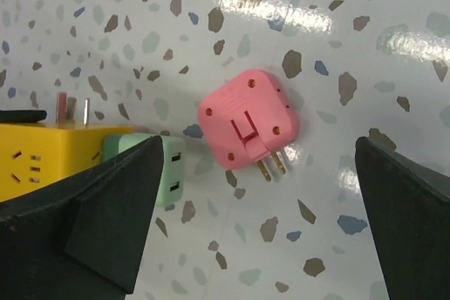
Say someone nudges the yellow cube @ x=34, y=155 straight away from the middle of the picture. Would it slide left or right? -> Left.
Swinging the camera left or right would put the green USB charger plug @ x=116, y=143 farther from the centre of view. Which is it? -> Right.
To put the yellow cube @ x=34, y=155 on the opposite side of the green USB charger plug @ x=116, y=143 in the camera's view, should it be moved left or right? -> Right.
